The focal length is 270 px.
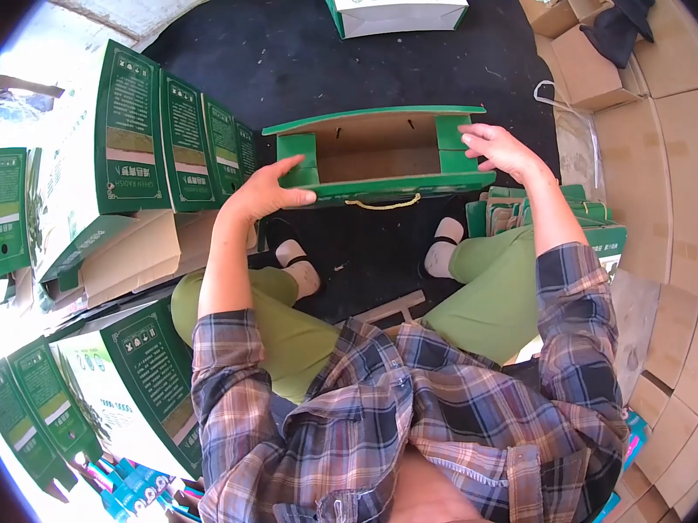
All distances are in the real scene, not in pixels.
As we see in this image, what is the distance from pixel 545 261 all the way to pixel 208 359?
42.7cm

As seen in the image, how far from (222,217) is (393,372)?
0.28 m

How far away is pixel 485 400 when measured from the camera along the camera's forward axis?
21.3 centimetres

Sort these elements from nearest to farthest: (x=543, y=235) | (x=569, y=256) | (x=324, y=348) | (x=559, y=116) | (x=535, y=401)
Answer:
(x=535, y=401)
(x=569, y=256)
(x=543, y=235)
(x=324, y=348)
(x=559, y=116)

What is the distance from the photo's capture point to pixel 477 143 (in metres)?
0.33

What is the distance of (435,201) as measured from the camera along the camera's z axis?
0.66 m

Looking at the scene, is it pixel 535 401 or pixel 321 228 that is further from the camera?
pixel 321 228

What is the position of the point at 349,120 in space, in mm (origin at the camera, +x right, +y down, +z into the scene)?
(-2, -253, 431)

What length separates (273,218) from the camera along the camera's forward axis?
0.71 meters

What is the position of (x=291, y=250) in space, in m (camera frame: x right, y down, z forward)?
(-0.148, -0.029, 0.675)

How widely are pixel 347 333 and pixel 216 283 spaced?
10.02 inches

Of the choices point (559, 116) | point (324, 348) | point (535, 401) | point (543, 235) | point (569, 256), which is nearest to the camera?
point (535, 401)

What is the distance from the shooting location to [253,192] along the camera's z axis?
0.32 m

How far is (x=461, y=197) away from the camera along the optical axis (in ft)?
2.07

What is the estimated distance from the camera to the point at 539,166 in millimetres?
264

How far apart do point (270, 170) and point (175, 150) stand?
0.17 m

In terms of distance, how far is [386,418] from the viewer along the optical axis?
23.0 cm

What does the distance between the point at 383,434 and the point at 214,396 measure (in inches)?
6.87

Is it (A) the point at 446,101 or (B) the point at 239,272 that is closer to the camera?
(B) the point at 239,272

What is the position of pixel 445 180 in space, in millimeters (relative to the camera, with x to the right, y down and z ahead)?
(135, -115, 347)

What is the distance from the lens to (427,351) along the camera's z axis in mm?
373

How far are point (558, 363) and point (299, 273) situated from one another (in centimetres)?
53.3

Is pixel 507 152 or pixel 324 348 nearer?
pixel 507 152
